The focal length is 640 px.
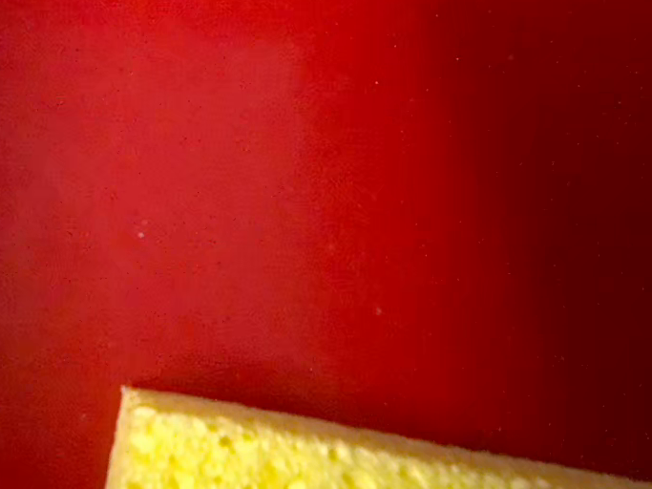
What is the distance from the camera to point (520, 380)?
12.9cm

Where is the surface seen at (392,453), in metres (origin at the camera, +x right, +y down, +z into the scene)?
(0.009, 0.030, 0.105)

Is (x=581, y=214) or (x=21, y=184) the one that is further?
(x=581, y=214)

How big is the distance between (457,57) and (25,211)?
8.5 centimetres

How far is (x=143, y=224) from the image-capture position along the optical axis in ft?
0.367

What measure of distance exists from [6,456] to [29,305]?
0.025 m

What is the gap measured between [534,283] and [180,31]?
3.11 inches

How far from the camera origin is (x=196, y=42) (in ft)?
0.381

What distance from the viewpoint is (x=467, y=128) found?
129 mm

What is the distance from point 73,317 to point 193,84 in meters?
0.045

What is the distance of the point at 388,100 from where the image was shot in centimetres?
12.5

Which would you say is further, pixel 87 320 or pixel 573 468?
pixel 573 468

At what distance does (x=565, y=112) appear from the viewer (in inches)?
5.28

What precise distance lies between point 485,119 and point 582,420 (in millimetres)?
55

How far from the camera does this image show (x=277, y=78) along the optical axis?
4.72 inches

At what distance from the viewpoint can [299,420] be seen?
0.110 m

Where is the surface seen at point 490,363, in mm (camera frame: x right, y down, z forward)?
(28, 20, 128)

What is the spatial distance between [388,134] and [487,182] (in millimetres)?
21

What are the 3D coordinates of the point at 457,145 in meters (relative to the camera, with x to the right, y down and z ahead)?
(0.023, -0.017, 0.128)

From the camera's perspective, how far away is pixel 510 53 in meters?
0.132
